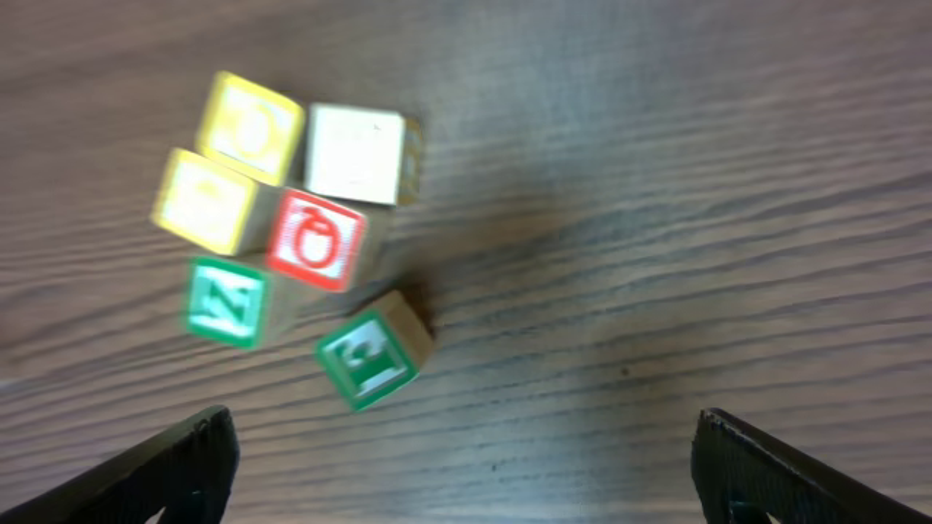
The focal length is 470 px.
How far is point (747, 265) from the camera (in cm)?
17.8
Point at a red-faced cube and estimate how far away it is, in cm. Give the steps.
Location: (328, 233)
Edge pixels: (275, 229), (375, 253)
Apparent size = sqrt((375 - 275)^2 + (253 - 229)^2) = 103 px
Physical size ≈ 3.7 cm
Depth = focal length * physical size / apparent size = 470 * 3.7 / 103 = 16.9 cm
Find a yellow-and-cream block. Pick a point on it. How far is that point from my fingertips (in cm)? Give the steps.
Where the fingertips would meet: pixel (460, 433), depth ≈ 9.5 cm
Yellow-and-cream block: pixel (254, 118), depth ≈ 16.3 cm
Forward = object depth - fingertip depth = 16.3 - 9.5 = 6.8 cm
Right of the fingertips ≈ -7.2 cm
Down from the fingertips ≈ -8.4 cm
Total distance = sqrt(forward^2 + right^2 + down^2) = sqrt(6.8^2 + (-7.2)^2 + (-8.4)^2) = 13.0 cm
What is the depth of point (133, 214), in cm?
20.8
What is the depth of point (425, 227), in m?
0.192
